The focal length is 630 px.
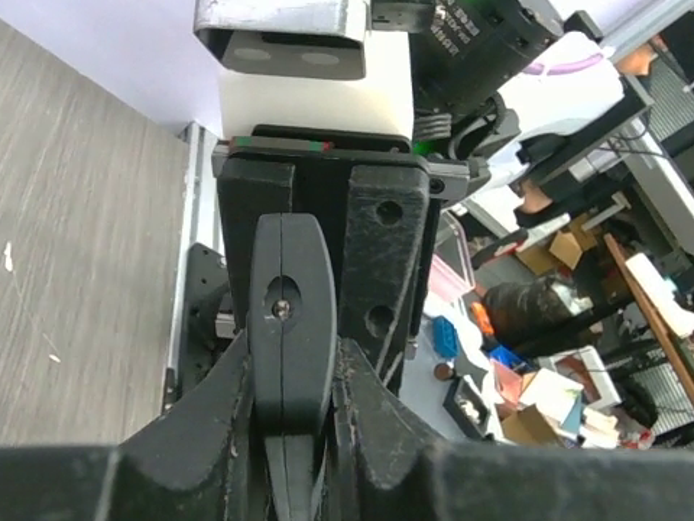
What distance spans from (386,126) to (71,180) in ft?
1.523

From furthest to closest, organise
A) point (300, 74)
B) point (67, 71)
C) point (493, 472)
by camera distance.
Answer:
point (67, 71), point (300, 74), point (493, 472)

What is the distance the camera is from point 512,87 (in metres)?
0.375

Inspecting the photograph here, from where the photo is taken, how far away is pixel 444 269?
1.008m

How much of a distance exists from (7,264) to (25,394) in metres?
0.108

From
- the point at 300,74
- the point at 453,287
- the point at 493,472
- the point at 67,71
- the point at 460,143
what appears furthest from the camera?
the point at 453,287

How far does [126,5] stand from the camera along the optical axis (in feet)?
2.123

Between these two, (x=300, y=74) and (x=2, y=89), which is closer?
(x=300, y=74)

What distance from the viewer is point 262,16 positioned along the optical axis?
0.145 metres

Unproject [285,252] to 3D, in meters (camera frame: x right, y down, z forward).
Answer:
(-0.010, -0.001, 0.101)

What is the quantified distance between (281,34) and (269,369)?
3.44 inches

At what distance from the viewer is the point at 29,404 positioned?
41.8cm

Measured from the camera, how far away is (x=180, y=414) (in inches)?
3.56

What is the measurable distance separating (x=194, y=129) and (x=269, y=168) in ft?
2.060

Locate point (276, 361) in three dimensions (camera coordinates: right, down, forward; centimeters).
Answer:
(-1.1, 1.6, 9.7)

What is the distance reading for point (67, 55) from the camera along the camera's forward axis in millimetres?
670

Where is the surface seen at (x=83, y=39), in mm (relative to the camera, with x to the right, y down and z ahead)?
(-289, -241, 663)

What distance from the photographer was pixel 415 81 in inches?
9.42

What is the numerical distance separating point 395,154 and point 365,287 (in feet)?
0.132

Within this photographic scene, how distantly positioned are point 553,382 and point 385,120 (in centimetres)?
252.1

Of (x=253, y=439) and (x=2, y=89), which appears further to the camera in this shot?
(x=2, y=89)

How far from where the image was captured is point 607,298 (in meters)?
3.263
